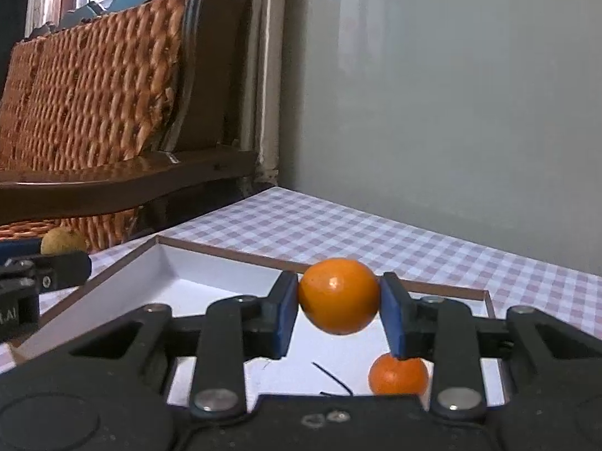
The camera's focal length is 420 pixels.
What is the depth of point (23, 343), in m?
0.212
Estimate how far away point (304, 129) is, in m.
0.749
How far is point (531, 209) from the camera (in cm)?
54.0
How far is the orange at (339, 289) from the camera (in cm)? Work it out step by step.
True span ≈ 2.6 cm
Edge pixels: (339, 258), (339, 334)
Span in the image = 334 - 258 = 76 px
Distance = focal length * true span / span in the image = 420 * 2.6 / 76 = 14.4 cm
